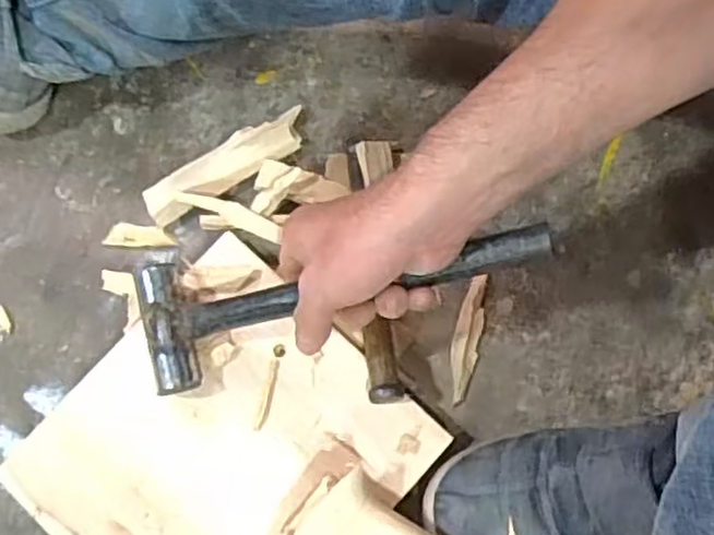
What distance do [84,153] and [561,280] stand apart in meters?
0.40

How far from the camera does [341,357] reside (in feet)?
1.76

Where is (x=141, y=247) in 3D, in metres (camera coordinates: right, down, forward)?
(-0.170, -0.016, 0.588)

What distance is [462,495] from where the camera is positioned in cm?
49.4

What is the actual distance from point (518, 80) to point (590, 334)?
10.52 inches

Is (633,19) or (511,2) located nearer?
(633,19)

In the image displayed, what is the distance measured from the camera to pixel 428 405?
1.797 ft

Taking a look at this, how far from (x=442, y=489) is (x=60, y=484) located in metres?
0.27

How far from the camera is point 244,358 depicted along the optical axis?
21.09 inches

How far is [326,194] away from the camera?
577mm

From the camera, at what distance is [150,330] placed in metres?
0.51

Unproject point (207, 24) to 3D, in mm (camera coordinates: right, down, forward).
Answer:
(-105, -170, 522)

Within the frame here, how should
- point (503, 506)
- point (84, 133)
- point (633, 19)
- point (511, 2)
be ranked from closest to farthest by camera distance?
point (633, 19) → point (511, 2) → point (503, 506) → point (84, 133)

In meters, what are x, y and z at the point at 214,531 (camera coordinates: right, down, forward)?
(-0.099, 0.182, 0.515)

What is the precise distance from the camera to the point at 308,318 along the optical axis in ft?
1.44

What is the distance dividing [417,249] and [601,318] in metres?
0.22

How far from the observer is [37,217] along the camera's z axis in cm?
60.5

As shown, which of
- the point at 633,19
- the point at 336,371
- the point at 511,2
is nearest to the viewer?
the point at 633,19

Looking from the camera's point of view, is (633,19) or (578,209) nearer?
(633,19)

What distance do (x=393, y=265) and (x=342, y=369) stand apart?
0.506 ft

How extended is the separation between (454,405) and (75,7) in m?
0.39

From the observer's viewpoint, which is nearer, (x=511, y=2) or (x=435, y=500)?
(x=511, y=2)

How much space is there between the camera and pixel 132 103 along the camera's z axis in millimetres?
624
